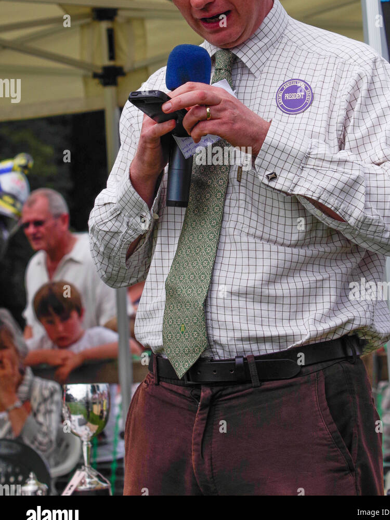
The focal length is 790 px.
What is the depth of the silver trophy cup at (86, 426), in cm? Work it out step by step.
Edges: (87, 384), (86, 495)
True span ≈ 35.5 cm
Apparent span = √((87 − 86)² + (495 − 384)²) = 111 px
Depth = focal length × true span / apparent span = 790 × 35.5 / 111 = 252.7 cm
